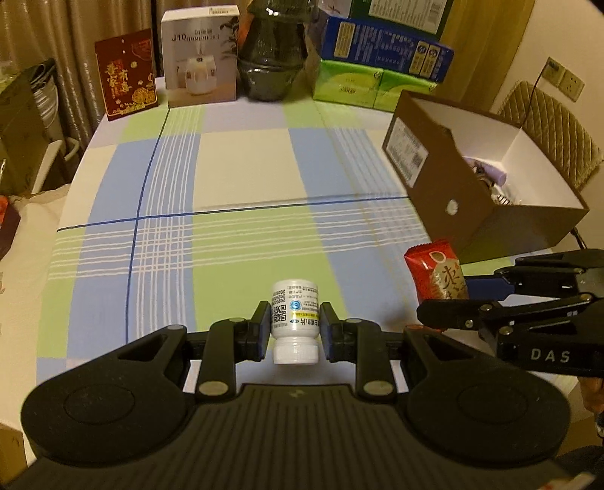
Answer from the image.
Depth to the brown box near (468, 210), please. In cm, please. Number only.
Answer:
26.5
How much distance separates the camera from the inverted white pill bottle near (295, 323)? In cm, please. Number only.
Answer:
13.7
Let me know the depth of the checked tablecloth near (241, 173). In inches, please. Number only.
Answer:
14.4
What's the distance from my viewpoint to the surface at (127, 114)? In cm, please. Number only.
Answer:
41.7
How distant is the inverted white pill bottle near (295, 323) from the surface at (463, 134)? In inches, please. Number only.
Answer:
19.5
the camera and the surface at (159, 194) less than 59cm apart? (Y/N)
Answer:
Y.
